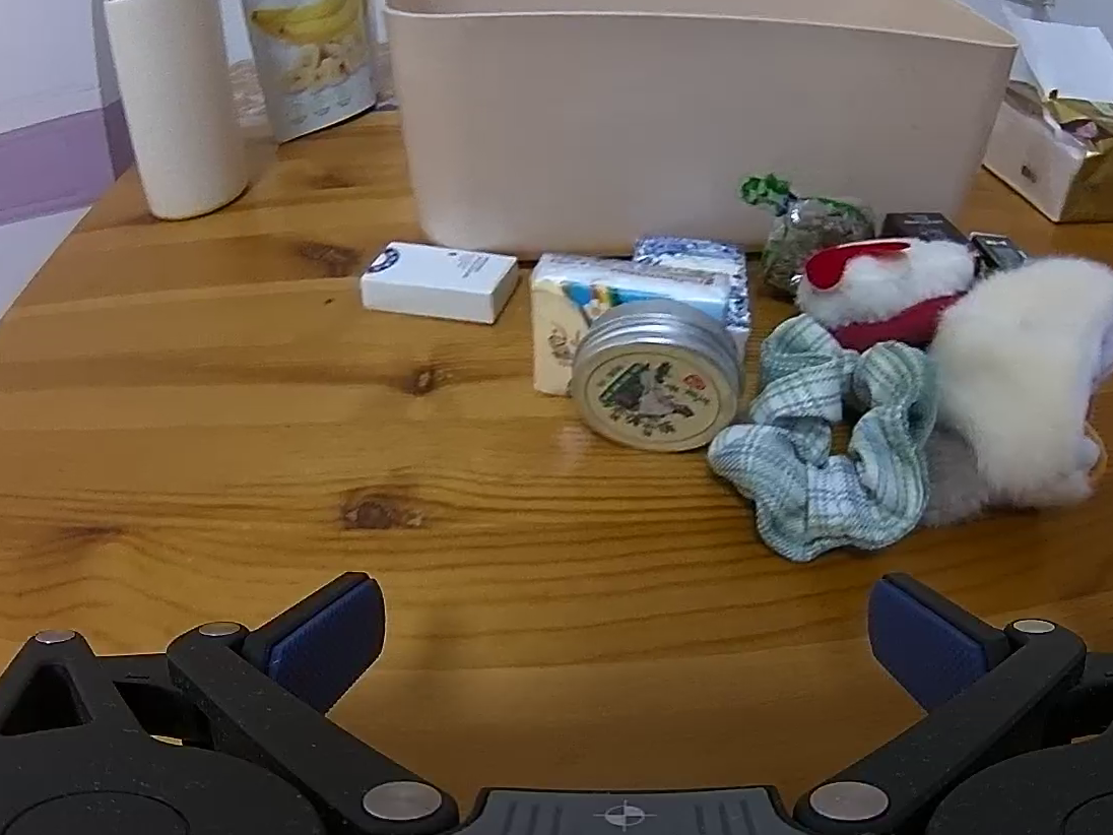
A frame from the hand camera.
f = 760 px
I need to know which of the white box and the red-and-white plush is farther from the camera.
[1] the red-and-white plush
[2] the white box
2
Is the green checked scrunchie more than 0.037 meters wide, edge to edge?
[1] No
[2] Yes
2
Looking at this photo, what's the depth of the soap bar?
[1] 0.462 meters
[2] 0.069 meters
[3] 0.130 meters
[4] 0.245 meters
4
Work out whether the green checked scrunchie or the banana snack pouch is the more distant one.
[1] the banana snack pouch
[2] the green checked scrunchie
1
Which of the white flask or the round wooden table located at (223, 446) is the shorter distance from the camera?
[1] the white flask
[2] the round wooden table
2
